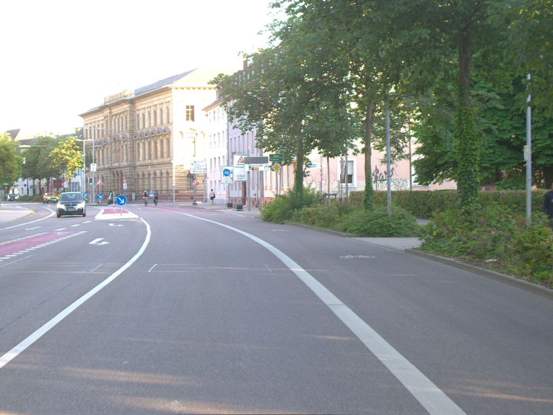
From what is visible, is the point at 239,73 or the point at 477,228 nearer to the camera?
the point at 477,228

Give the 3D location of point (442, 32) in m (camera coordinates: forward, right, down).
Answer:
(25.17, 3.51, -3.68)

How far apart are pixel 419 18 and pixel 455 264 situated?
5801 mm

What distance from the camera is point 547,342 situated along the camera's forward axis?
12328 millimetres

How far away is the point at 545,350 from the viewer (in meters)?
11.7

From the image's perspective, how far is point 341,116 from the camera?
49.6 metres

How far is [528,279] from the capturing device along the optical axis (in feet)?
62.6

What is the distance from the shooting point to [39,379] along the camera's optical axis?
9.56m

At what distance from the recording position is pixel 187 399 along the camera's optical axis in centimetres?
874

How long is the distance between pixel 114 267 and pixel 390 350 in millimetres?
12320

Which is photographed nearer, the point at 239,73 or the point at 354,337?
the point at 354,337

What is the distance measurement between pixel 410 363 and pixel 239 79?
46.7 m

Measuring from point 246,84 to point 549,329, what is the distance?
44431mm

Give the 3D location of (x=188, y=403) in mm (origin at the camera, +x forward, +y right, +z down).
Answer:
(8475, -627, 1393)

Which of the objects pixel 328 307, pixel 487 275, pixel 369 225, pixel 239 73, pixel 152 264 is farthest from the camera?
pixel 239 73

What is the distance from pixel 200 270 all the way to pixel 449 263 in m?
5.59

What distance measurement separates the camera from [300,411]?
828cm

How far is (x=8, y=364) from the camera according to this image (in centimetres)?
1034

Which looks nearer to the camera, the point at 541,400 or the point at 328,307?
the point at 541,400

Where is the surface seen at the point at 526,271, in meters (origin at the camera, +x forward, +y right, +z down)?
(19.77, 4.16, 1.05)

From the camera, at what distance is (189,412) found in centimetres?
821

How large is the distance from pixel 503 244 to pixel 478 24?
4933 millimetres

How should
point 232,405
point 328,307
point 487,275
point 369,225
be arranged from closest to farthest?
point 232,405
point 328,307
point 487,275
point 369,225
